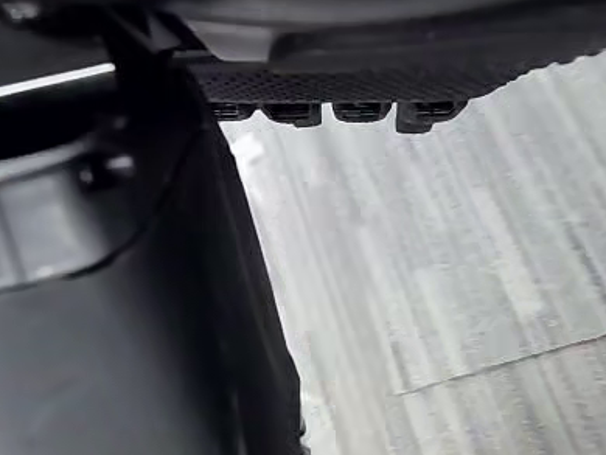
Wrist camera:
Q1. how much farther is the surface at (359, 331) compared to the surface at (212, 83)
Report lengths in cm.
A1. 68.3

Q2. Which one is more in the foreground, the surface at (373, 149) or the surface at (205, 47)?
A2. surface at (205, 47)

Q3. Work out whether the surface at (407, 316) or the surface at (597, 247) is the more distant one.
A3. surface at (407, 316)

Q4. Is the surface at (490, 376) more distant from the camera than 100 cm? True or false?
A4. false

